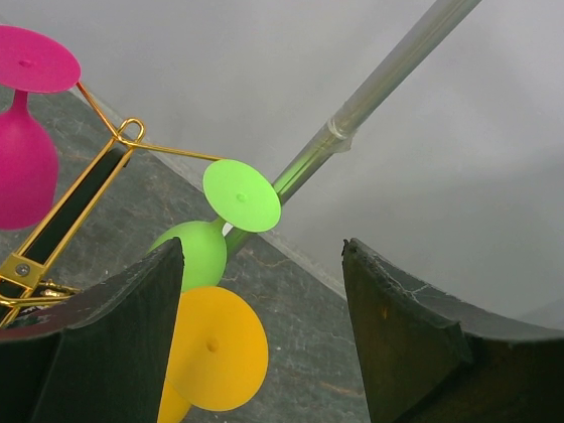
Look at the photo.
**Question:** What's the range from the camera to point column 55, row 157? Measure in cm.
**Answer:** 36.1 centimetres

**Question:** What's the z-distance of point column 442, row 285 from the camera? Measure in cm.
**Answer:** 63.7 centimetres

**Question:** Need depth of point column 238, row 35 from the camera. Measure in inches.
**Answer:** 20.1 inches

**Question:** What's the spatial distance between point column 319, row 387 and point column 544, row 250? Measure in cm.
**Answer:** 36.6 centimetres

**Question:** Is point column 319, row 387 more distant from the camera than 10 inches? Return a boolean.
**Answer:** true

